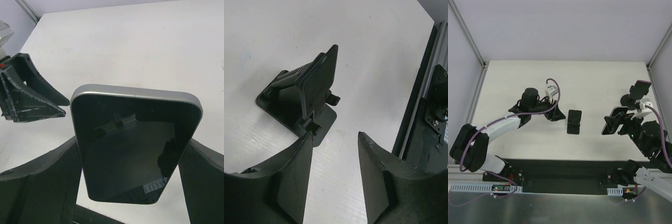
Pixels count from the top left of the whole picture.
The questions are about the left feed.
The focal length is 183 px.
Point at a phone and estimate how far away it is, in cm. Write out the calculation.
Pixel: (131, 140)
Opposite edges: (77, 141), (184, 150)
Size in the image = √((184 - 77)² + (150 - 141)²) = 107 px
True size ≈ 6.9 cm
Depth = focal length · true size / size in the image = 183 · 6.9 / 107 = 11.8 cm
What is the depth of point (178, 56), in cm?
52.3
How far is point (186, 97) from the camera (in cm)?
9.3
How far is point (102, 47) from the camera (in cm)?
62.9
